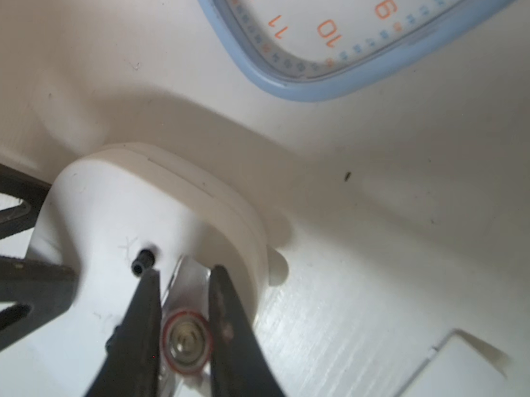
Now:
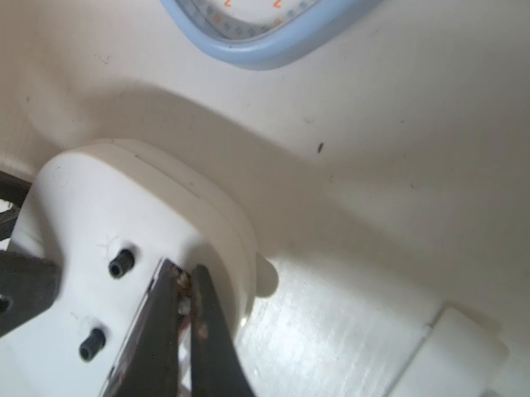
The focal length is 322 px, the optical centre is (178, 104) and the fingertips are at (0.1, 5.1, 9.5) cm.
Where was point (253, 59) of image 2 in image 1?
[303, 97]
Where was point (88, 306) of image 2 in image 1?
[111, 305]
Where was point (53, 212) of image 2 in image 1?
[71, 218]
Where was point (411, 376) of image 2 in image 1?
[412, 392]
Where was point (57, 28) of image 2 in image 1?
[82, 29]
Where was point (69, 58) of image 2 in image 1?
[93, 60]
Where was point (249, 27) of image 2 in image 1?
[299, 62]
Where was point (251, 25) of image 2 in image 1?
[301, 60]
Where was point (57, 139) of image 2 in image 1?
[70, 142]
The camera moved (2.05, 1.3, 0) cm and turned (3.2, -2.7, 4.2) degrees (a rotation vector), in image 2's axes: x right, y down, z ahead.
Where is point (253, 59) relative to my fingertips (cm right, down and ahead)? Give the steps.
Match in image 1: (303, 97)
Lens distortion: small
With the camera's turn undone = (303, 97) rotated by (-3.2, 2.7, -4.2) degrees = (321, 105)
Parallax in x = 321 - 253 = 68 px
Pixels from centre = 321 - 178 = 143 px
Depth = (focal length · move right - pixels from centre · move ahead) / parallax = (322 · 2.05 - 143 · 0) / 68 = (660.1 - 0) / 68 = 660.1 / 68 = 9.7 cm
Right of the camera = (x - centre x) · depth / focal length = (253 - 178) · 9.7 / 322 = 2.3 cm
Down from the camera = (y - centre y) · depth / focal length = (59 - 104) · 9.7 / 322 = -1.4 cm
From the fingertips = (right, down, depth) - fingertips = (2.3, -1.4, 9.7) - (0.1, 5.1, 9.5) = (2.2, -6.5, 0.2) cm
Between the fingers? no
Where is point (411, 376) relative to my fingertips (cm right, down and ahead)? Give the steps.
Match in image 1: (412, 392)
Lens distortion: small
With the camera's turn undone = (412, 392) rotated by (-3.2, 2.7, -4.2) degrees = (473, 418)
Parallax in x = 473 - 411 = 62 px
Pixels from centre = 473 - 178 = 295 px
Depth = (focal length · move right - pixels from centre · move ahead) / parallax = (322 · 2.05 - 295 · 0) / 62 = (660.1 - 0) / 62 = 660.1 / 62 = 10.6 cm
Right of the camera ≈ 7.7 cm
Down from the camera ≈ 8.4 cm
From the fingertips = (right, down, depth) - fingertips = (7.7, 8.4, 10.6) - (0.1, 5.1, 9.5) = (7.6, 3.3, 1.1) cm
Between the fingers? no
